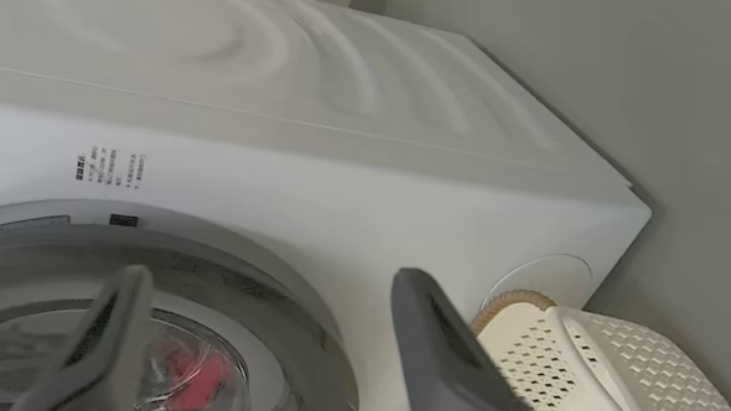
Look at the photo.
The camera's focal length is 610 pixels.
Prompt: At what distance from the camera does the surface at (87,164) appear (cm)? Leave out the unit.
Response: 37.6

Prompt: What's the z-distance of the surface at (105,22) from the camera (cm)? Leave out the unit.
Response: 49.8

Prompt: Say whether the surface at (592,46) sits closer to the lens than the surface at (53,34) does.
Response: no

Prompt: Which has the lower depth value, the surface at (9,268) or the surface at (525,321)?
Response: surface at (9,268)

